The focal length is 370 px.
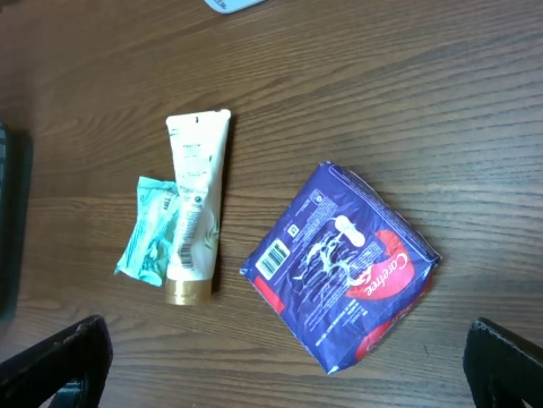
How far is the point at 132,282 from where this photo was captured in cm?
49.1

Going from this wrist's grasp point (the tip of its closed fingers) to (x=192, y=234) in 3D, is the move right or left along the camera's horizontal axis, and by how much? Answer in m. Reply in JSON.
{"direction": "left", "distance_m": 0.083}

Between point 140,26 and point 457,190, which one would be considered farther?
point 140,26

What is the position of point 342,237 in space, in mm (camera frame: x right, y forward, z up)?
(55, 282, -26)

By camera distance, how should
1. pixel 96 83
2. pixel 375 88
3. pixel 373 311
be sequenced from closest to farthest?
1. pixel 373 311
2. pixel 375 88
3. pixel 96 83

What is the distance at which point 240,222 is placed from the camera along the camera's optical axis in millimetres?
407

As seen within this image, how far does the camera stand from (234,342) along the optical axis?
0.40 metres

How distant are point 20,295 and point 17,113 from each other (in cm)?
32.6

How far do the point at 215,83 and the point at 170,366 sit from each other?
0.34m

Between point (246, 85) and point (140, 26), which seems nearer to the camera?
point (246, 85)

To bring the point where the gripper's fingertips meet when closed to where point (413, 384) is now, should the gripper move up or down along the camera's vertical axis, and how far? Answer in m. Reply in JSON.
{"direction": "down", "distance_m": 0.118}

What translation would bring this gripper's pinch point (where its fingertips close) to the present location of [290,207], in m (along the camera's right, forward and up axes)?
(0.013, 0.218, 0.031)

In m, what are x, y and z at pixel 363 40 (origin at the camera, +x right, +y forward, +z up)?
(0.089, 0.347, 0.157)

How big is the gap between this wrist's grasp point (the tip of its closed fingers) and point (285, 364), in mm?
300

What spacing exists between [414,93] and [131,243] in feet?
1.10

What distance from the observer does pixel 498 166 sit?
28.2cm

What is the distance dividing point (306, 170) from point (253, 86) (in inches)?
4.66

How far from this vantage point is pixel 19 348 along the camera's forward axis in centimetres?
62.3

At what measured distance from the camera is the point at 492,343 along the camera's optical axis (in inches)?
3.18

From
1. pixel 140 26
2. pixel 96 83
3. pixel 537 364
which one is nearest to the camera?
pixel 537 364

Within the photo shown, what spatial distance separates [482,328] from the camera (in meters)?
0.09

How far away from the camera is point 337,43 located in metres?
0.36

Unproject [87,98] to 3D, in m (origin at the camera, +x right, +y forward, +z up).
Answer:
(-0.284, 0.573, 0.164)

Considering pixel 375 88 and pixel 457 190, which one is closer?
pixel 457 190

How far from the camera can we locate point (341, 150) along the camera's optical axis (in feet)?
1.15

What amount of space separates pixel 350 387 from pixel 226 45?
1.278 feet

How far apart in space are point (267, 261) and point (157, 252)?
147mm
